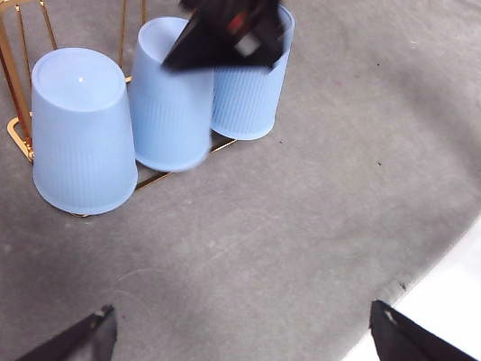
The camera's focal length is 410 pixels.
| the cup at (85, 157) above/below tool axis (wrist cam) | 1 cm up |
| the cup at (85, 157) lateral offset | 11 cm left |
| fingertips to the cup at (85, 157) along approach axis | 17 cm |
